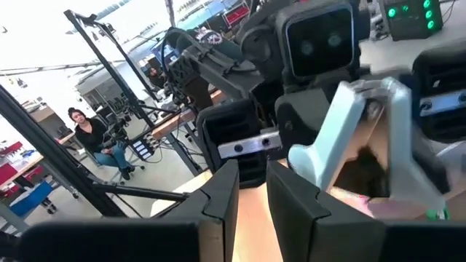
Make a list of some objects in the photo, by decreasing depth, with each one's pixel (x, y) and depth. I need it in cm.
1. blue bin: [39, 193], 371.8 cm
2. black electronic box: [405, 20], 290.1 cm
3. black metal frame: [142, 111], 226.9 cm
4. black metal frame: [115, 189], 65.5 cm
5. black metal frame: [58, 157], 59.8 cm

